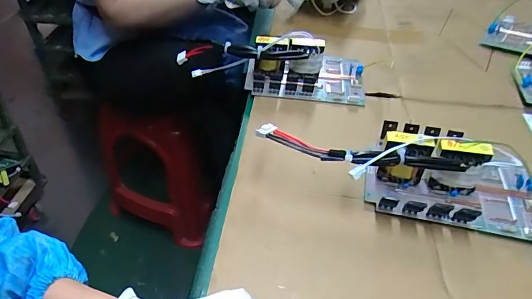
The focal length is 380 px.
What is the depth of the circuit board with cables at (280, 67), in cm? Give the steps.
Edge pixels: (220, 51), (363, 65)
True size ≈ 20.4 cm
Size in pixels = √((363 − 220)² + (65 − 51)²) = 144 px
Distance from the camera = focal length × true size ÷ size in pixels = 380 × 20.4 ÷ 144 = 53.8 cm
